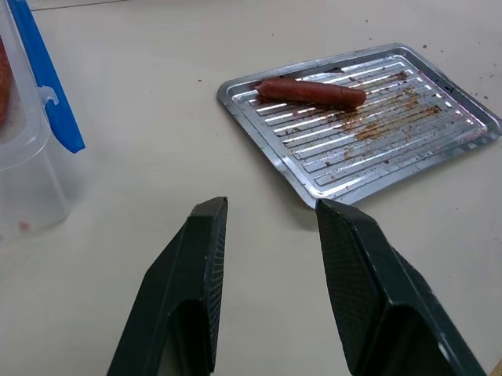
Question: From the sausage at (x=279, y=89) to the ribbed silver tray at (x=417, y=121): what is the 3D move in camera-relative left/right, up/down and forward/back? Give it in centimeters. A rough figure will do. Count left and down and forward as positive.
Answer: -12, +2, +2

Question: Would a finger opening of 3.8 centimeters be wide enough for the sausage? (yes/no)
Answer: Yes.

